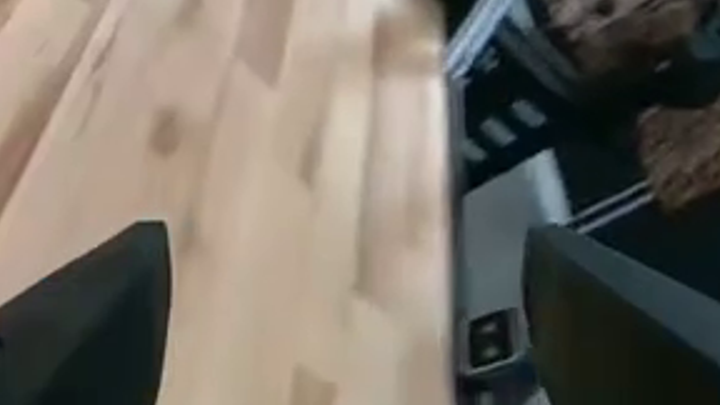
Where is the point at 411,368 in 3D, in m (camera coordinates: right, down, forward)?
(0.032, 0.109, 0.554)

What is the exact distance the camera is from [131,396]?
0.087 meters

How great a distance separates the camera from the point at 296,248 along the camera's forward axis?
51.8 cm

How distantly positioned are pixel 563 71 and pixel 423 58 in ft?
0.872

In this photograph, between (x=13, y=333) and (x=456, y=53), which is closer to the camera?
(x=13, y=333)

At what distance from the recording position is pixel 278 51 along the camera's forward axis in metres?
0.600

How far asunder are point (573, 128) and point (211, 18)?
0.557 meters

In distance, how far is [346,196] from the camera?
58.1cm

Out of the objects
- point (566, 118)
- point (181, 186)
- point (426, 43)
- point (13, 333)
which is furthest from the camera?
point (566, 118)

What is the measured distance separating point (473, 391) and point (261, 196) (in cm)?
19.9

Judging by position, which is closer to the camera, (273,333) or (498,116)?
(273,333)

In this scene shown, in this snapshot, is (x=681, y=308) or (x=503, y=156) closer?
(x=681, y=308)

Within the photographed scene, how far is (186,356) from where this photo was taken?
42.1 cm

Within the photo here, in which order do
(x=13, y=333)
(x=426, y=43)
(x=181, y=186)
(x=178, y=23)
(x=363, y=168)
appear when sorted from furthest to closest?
1. (x=426, y=43)
2. (x=363, y=168)
3. (x=178, y=23)
4. (x=181, y=186)
5. (x=13, y=333)

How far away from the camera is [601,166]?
122.95 inches

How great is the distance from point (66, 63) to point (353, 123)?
0.251 meters

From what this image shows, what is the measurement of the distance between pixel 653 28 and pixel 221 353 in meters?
3.051

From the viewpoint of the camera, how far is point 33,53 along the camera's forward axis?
42.5 centimetres

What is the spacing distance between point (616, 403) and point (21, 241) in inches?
13.47

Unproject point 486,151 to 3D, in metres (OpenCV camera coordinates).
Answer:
(0.154, -0.065, 1.022)

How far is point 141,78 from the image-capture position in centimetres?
47.8

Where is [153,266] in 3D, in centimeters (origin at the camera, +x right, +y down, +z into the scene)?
(-2.4, 0.7, 9.2)

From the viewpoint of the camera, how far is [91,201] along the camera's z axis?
1.360ft
